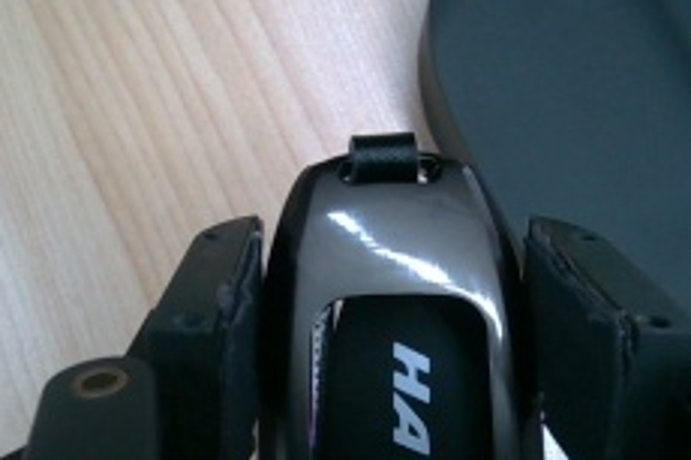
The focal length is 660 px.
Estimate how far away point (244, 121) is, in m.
0.226
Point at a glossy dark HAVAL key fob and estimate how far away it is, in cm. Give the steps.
Pixel: (395, 374)
Endpoints: (261, 370), (517, 359)
Size in pixels = √((517 − 261)² + (370 − 359)²) = 256 px
Real size ≈ 3.4 cm
Depth = focal length × real size / size in pixels = 660 × 3.4 / 256 = 8.8 cm
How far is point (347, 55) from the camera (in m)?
0.231
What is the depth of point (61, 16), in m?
0.233
